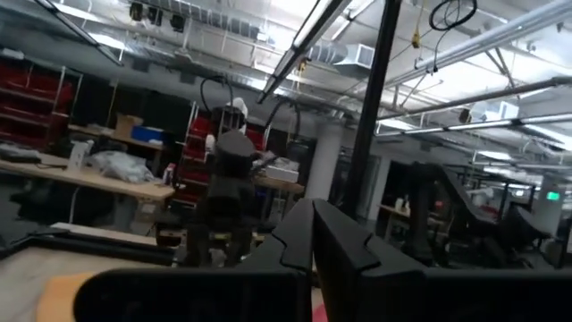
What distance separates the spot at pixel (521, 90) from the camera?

Estimated at 3543 mm.

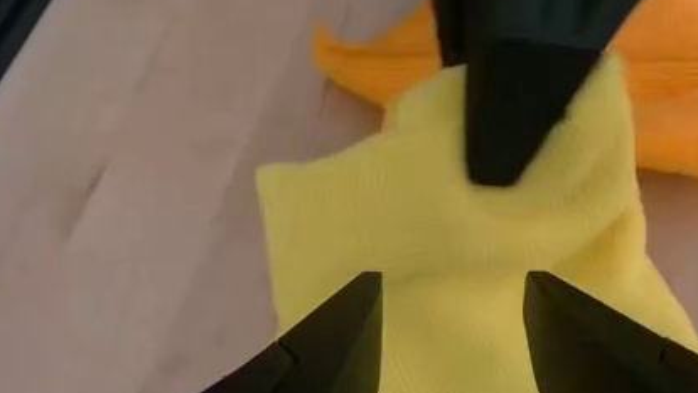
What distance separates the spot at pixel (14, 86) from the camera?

Estimated at 228 mm.

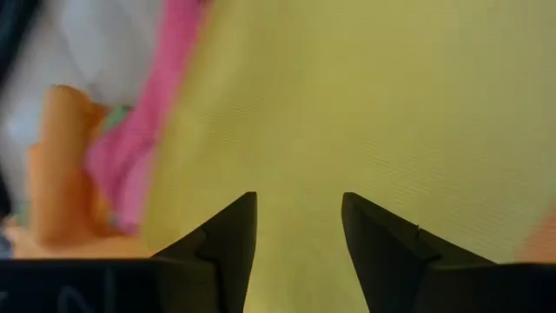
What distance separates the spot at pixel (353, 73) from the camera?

Estimated at 160 mm.

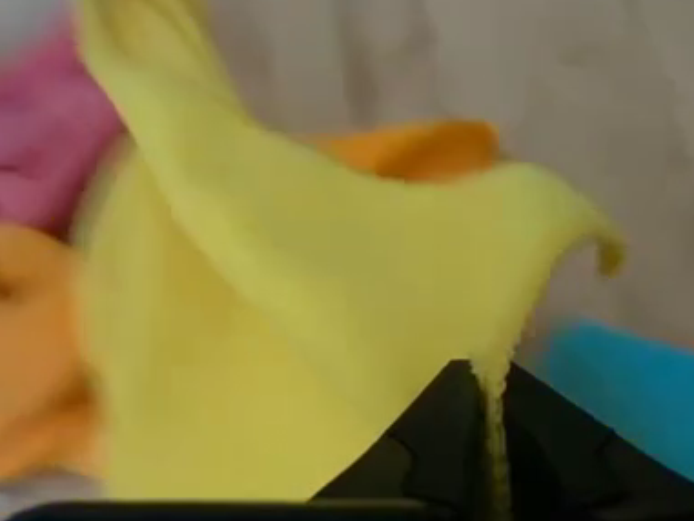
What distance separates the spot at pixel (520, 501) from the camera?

Estimated at 81 mm.

